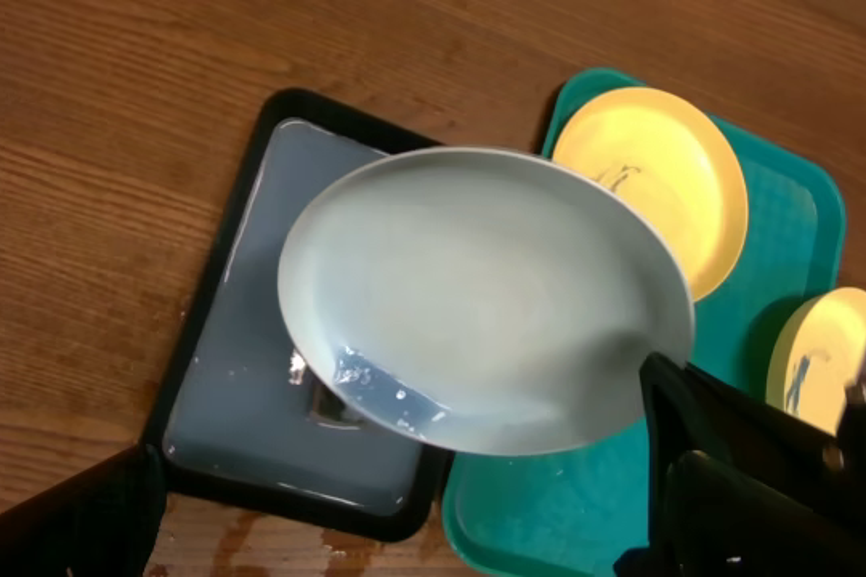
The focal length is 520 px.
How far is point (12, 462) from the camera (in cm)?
32.5
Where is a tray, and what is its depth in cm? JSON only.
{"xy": [546, 513], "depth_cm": 40.2}
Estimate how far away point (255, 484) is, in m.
0.35
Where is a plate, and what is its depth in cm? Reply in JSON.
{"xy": [642, 143], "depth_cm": 44.8}
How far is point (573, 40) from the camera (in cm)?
45.1
